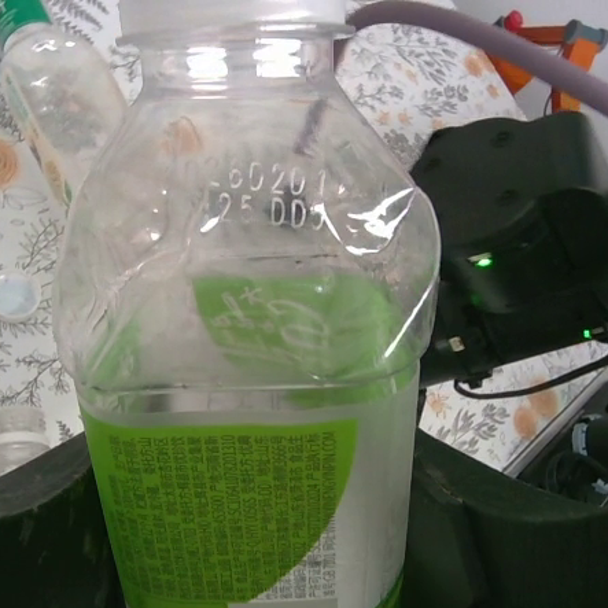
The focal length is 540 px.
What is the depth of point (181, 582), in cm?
8.0
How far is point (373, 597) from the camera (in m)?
0.084
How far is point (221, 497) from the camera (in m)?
0.075
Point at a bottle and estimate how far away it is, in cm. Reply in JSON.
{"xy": [249, 271], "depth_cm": 7.0}
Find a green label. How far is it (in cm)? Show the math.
Position in the image: (214, 508)
Endpoints: (106, 518), (328, 524)
Size in the image = sqrt((328 - 106)**2 + (524 - 518)**2) = 222 px
Physical size ~ 3.4 cm
Depth = focal length * physical size / size in the image = 540 * 3.4 / 222 = 8.3 cm
